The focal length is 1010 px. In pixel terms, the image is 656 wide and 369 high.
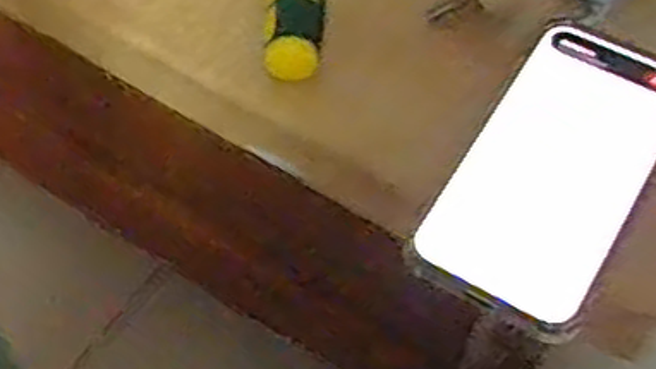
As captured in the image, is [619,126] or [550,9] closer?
[619,126]

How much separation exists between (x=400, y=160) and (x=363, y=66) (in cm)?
5.8

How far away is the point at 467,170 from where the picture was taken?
1.408 ft

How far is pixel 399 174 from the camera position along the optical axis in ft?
1.43

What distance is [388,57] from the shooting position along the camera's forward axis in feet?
1.55

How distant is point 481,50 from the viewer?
1.542 feet

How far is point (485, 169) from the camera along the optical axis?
1.409 ft

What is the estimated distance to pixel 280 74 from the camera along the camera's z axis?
0.45 metres

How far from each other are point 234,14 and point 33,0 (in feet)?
0.35

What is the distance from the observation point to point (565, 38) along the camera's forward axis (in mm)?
468

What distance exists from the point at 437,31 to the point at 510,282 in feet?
0.45

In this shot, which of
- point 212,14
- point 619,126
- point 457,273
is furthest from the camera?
point 212,14

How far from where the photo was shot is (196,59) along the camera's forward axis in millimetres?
472

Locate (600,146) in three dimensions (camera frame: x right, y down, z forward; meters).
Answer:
(0.113, -0.016, 0.436)

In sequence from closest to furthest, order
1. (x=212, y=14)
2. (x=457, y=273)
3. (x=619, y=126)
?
1. (x=457, y=273)
2. (x=619, y=126)
3. (x=212, y=14)

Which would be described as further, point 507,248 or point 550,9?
point 550,9

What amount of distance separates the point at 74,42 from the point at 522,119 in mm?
225

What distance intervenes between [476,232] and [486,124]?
0.05m

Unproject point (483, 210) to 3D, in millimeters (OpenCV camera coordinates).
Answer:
(63, 10, 420)

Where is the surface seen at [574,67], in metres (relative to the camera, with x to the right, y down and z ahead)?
(0.109, -0.052, 0.460)

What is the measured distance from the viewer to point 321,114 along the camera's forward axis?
456 mm

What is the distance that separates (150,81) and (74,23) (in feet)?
0.17

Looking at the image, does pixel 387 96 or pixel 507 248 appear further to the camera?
pixel 387 96
